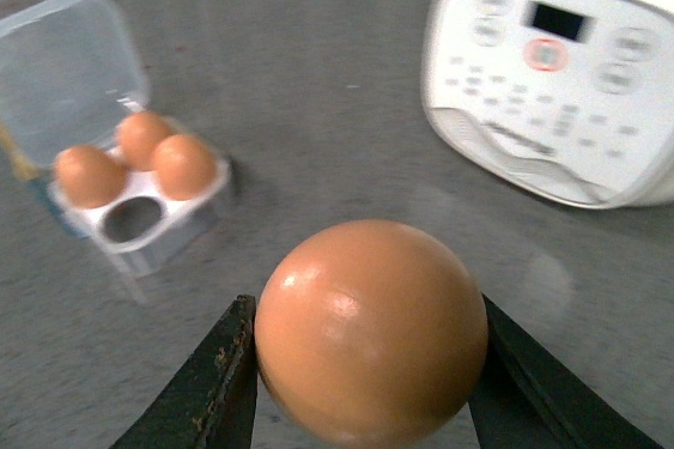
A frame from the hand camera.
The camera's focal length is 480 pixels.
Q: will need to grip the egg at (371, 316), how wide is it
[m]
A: Around 0.040m
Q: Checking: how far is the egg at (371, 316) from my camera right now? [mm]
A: Around 75mm
